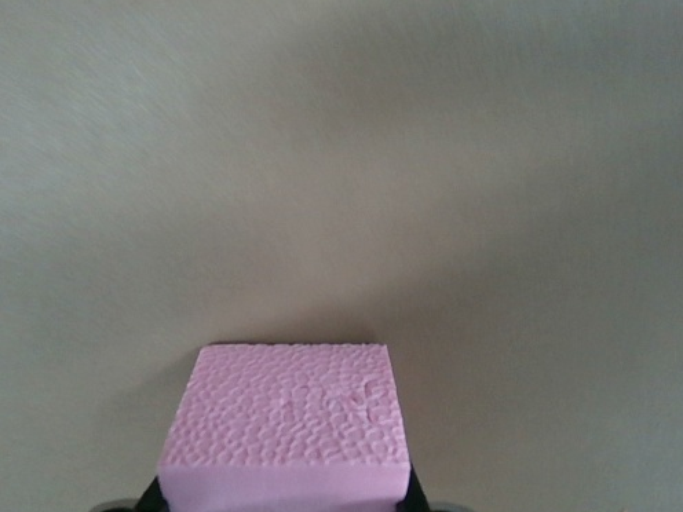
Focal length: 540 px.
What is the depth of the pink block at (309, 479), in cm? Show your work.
Actual span ≈ 5.8 cm
Edge pixels: (160, 479), (406, 479)
Apparent span = 406 - 160 = 246 px
Distance from the camera = focal length * actual span / apparent span = 540 * 5.8 / 246 = 12.7 cm
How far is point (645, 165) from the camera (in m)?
0.156
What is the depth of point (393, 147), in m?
0.154
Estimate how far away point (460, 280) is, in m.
0.169
